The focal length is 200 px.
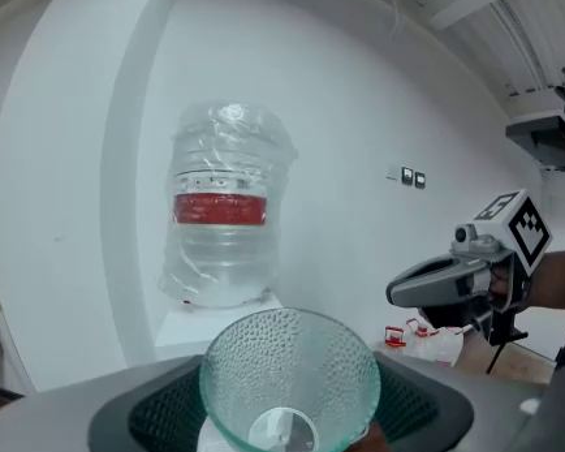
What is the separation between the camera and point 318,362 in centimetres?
8.6

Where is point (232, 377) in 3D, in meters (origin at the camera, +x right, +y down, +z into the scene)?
(-0.027, 0.078, 0.082)

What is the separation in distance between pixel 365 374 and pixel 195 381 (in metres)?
0.082

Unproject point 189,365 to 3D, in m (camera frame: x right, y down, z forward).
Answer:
(-0.044, 0.062, 0.071)

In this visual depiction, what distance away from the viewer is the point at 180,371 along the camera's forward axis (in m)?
0.065

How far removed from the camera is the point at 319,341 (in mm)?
89

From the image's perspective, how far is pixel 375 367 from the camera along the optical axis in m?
0.071

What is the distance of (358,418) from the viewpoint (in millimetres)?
57

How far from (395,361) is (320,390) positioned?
4.2 centimetres

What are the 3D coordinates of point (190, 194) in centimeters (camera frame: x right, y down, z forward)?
(-17.3, -6.3, 35.8)

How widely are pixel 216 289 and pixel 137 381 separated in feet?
1.150

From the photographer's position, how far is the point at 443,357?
0.946m

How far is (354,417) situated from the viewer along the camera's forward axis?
59mm

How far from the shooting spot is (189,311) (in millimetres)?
387

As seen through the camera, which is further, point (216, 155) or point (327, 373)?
point (216, 155)

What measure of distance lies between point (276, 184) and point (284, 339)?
0.423 metres

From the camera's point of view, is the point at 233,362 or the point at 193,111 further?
the point at 193,111

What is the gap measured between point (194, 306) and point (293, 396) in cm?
36.7

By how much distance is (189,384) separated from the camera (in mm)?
66

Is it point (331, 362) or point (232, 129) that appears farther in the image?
point (232, 129)

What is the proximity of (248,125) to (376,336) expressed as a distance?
1224 millimetres
